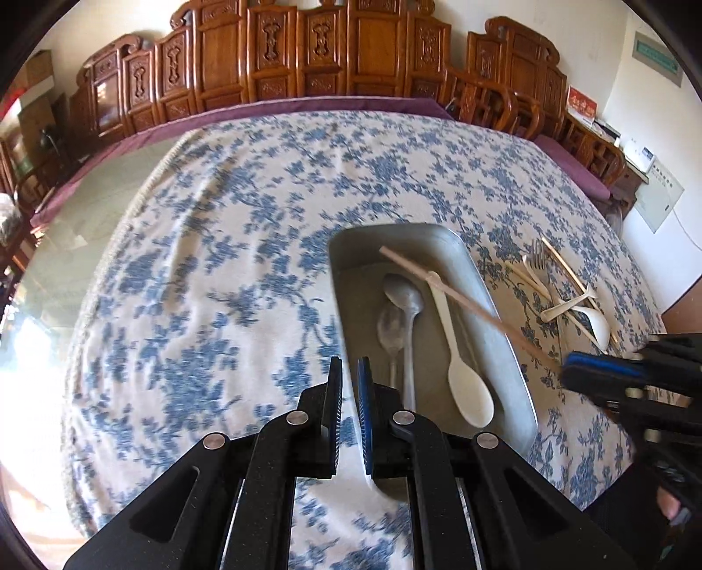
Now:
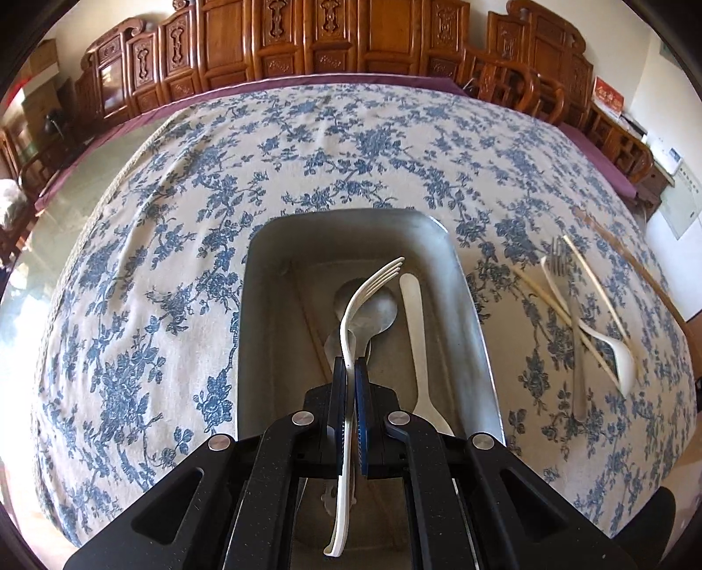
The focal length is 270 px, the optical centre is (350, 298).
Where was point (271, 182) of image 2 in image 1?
[307, 201]
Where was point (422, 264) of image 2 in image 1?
[440, 264]
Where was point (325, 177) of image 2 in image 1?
[352, 198]
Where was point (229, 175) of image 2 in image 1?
[266, 194]
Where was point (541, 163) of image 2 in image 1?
[520, 178]
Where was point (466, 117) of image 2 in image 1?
[455, 141]
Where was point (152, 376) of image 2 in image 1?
[225, 365]
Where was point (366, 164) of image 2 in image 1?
[383, 188]
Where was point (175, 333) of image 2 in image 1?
[245, 326]
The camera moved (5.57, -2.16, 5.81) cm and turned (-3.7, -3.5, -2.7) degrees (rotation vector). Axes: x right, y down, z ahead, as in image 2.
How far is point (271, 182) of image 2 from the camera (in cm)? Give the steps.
In image 1: (307, 201)
Lens distortion: too large to triangulate
Estimated depth ≈ 25.9 cm
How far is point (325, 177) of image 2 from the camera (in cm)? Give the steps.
In image 1: (352, 198)
Lens distortion: too large to triangulate
Estimated depth ≈ 26.4 cm
